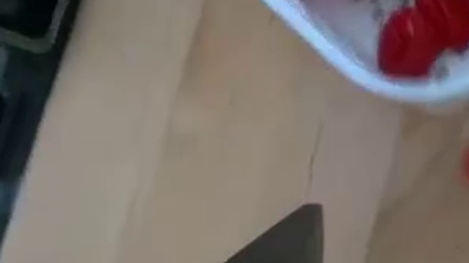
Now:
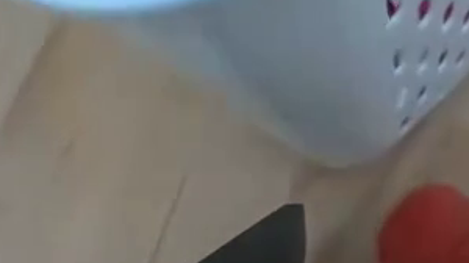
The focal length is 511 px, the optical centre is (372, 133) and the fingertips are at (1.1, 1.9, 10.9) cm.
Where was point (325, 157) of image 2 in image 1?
[424, 108]
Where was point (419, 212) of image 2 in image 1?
out of view
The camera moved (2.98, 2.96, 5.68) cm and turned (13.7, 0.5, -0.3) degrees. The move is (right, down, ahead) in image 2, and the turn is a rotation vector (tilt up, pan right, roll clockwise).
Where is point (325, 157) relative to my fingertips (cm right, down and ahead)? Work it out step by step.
Match in image 1: (424, 108)
Lens distortion: small
Without the rotation = (424, 108) rotated by (-13.7, -0.5, 0.3) degrees = (420, 232)
Parallax in x = 420 − 325 = 95 px
Pixels from centre = 420 − 372 = 48 px
Depth = (focal length × move right − pixels from centre × move ahead) / parallax = (511 × 2.98 − 48 × 5.68) / 95 = (1522.78 − 272.64) / 95 = 1250.14 / 95 = 13.2 cm
Right of the camera = (x − centre x) × depth / focal length = (325 − 372) × 13.2 / 511 = -1.2 cm
Down from the camera = (y − centre y) × depth / focal length = (157 − 133) × 13.2 / 511 = 0.6 cm
Offset = (right, down, depth) − fingertips = (-1.2, 0.6, 13.2) − (1.1, 1.9, 10.9) = (-2.3, -1.3, 2.3) cm
Would the fingertips close on that exact spot? no
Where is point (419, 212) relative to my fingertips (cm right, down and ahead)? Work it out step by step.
Match in image 1: out of view, so can't triangulate
Estimated depth ≈ 12.2 cm
Right of the camera = (x − centre x) × depth / focal length = (419 − 372) × 12.2 / 511 = 1.1 cm
Down from the camera = (y − centre y) × depth / focal length = (212 − 133) × 12.2 / 511 = 1.9 cm
Offset = (right, down, depth) − fingertips = (1.1, 1.9, 12.2) − (1.1, 1.9, 10.9) = (0.0, 0.0, 1.3) cm
Would the fingertips close on that exact spot? maybe
